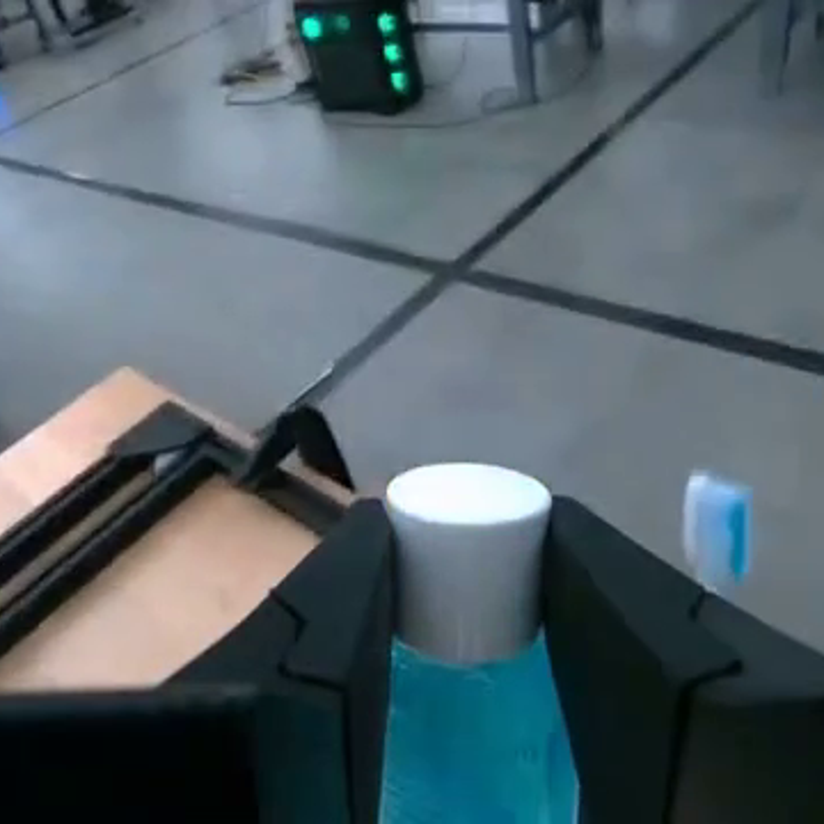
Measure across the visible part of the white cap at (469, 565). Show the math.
True size ~ 2.6 cm
Endpoints: (469, 465), (469, 662)
Size in the image = 662 - 465 = 197 px
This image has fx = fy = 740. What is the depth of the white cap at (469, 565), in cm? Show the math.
Distance = focal length * true size / size in the image = 740 * 2.6 / 197 = 9.8 cm
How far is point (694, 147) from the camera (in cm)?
245.8
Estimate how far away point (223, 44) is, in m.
4.76
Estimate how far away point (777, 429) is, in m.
1.53
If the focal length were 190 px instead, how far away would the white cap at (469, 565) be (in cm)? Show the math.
Distance = focal length * true size / size in the image = 190 * 2.6 / 197 = 2.5 cm
